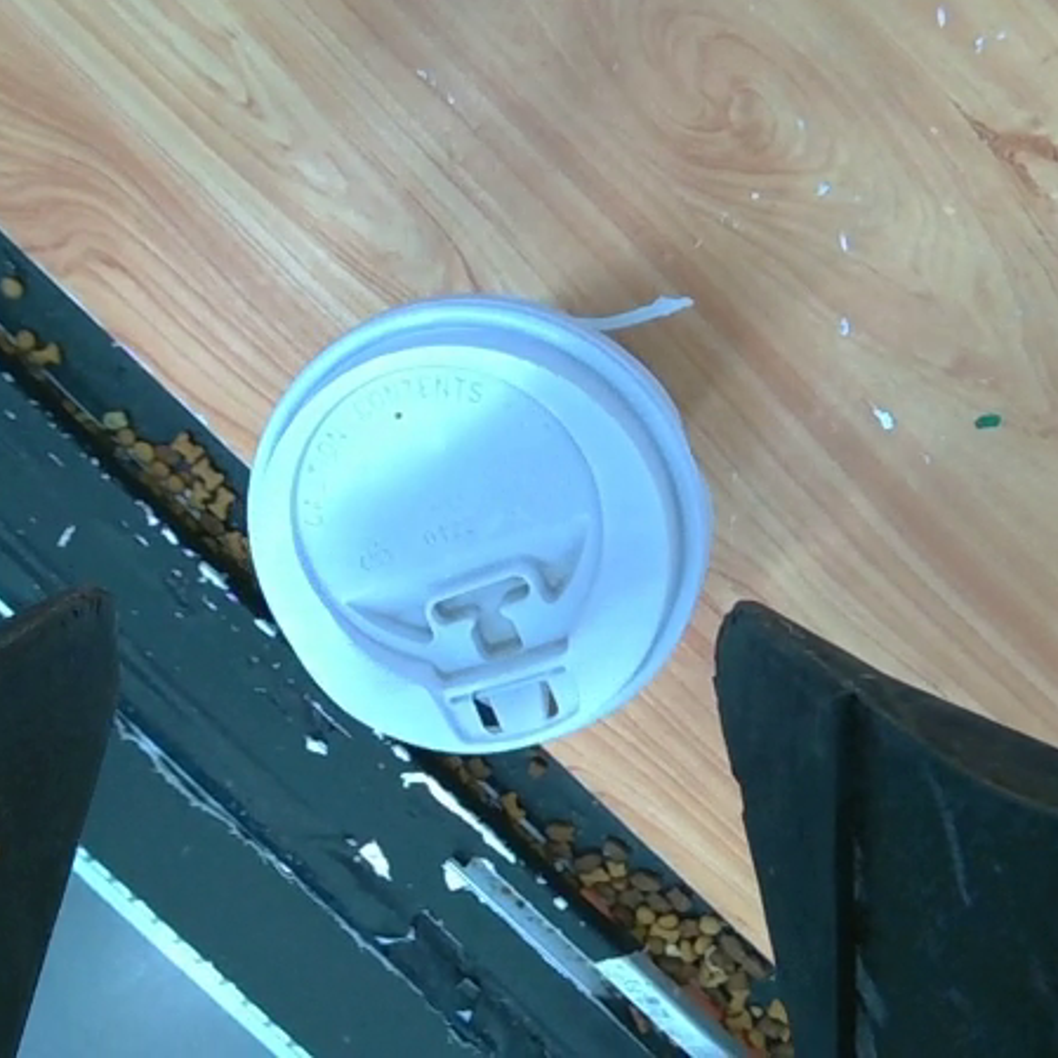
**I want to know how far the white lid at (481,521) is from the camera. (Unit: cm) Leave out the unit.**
18.3

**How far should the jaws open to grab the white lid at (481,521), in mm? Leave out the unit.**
84

